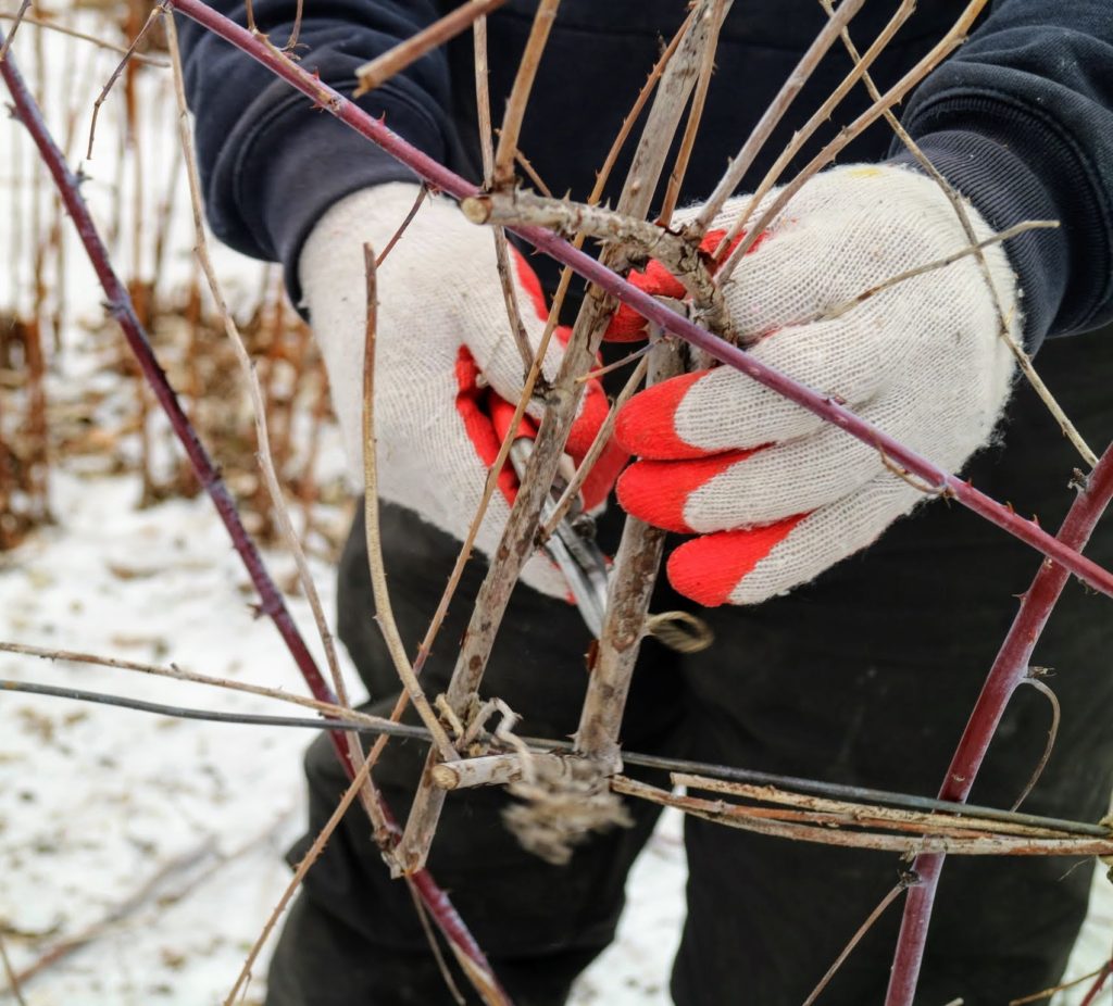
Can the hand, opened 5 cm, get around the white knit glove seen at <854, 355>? nope
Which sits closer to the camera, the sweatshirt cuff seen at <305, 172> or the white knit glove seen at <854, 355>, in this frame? the white knit glove
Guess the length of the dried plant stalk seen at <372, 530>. roughly 14.5 cm
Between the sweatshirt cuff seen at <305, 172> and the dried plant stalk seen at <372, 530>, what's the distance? roughly 23.2 cm
